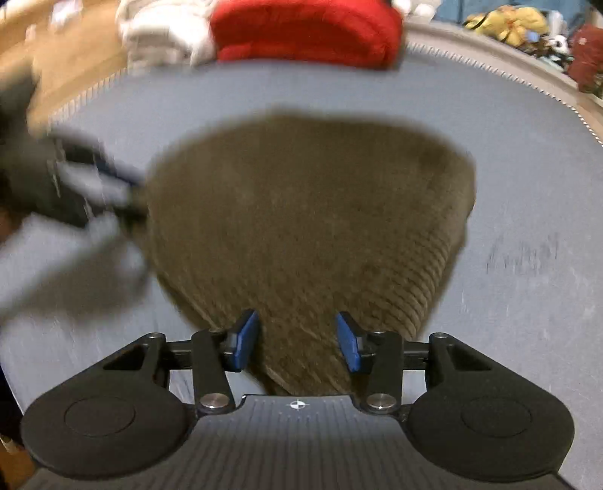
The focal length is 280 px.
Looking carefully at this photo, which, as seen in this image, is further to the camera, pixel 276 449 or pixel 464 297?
pixel 464 297

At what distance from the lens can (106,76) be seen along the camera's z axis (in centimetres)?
87.8

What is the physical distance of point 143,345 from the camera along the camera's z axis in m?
0.081

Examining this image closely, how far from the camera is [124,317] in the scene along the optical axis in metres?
0.238

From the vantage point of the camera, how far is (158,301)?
0.250 meters

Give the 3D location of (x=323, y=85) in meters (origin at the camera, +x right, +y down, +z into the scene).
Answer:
(0.054, -0.387, 0.568)

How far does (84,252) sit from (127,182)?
5.05 inches

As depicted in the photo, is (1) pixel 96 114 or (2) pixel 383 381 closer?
(2) pixel 383 381

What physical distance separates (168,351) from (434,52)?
134.2cm

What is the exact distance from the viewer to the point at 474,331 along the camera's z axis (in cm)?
21.8

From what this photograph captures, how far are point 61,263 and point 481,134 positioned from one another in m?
0.742

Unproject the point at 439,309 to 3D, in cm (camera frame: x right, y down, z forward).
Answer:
(12.9, 5.2, 23.6)

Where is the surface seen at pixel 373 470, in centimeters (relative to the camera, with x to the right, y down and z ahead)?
(1.3, 3.8, 3.7)

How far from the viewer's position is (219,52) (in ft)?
2.550

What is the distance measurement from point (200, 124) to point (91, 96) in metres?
0.867

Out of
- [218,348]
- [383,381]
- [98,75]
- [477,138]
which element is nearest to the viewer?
[383,381]

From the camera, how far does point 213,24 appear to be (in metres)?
0.684

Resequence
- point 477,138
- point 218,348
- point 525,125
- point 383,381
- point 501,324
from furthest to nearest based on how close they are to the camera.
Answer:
point 525,125 > point 477,138 > point 501,324 > point 218,348 > point 383,381

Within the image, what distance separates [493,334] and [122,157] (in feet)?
2.018

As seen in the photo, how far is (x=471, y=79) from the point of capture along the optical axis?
68.2 centimetres

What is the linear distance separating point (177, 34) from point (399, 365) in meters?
1.129

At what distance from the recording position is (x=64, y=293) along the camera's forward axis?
0.254m

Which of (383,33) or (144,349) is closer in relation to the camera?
(144,349)
